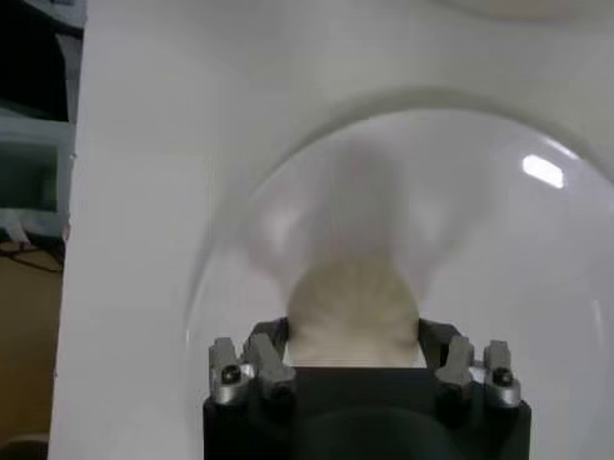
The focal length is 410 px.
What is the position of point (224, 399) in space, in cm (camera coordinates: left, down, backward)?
(2.8, 5.8, -14.3)

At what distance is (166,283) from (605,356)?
0.301 metres

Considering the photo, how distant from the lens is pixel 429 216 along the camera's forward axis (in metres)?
0.265

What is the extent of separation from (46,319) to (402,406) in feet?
3.441

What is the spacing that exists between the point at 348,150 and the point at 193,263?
124 mm

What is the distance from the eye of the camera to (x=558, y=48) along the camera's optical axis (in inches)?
10.90

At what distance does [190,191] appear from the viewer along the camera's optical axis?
27.5cm

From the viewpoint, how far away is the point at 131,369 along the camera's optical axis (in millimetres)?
270

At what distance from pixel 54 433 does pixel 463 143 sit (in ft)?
1.041

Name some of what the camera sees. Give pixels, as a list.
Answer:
- bun (352, 314)

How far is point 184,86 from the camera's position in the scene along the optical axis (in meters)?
0.277

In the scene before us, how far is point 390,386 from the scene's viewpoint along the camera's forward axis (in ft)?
0.492

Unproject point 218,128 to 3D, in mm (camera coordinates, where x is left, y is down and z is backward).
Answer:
(58, -67, -276)

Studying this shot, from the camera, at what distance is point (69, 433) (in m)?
0.268

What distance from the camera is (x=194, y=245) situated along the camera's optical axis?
274mm
